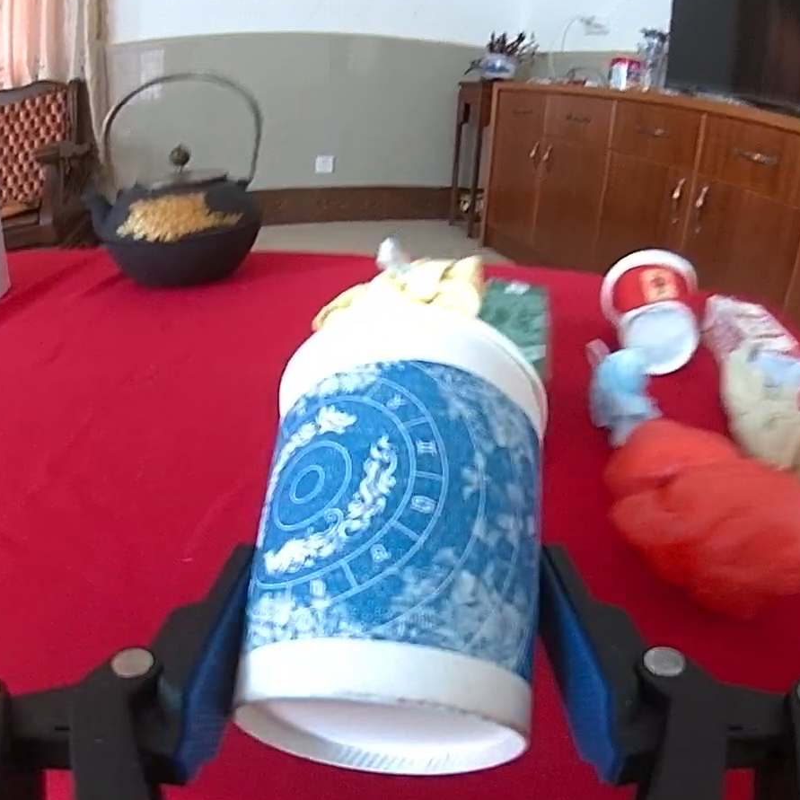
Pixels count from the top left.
Question: i wonder if the blue-patterned paper cup at (x=392, y=608) is wider than 4 inches
Reply YES or NO.
Answer: NO.

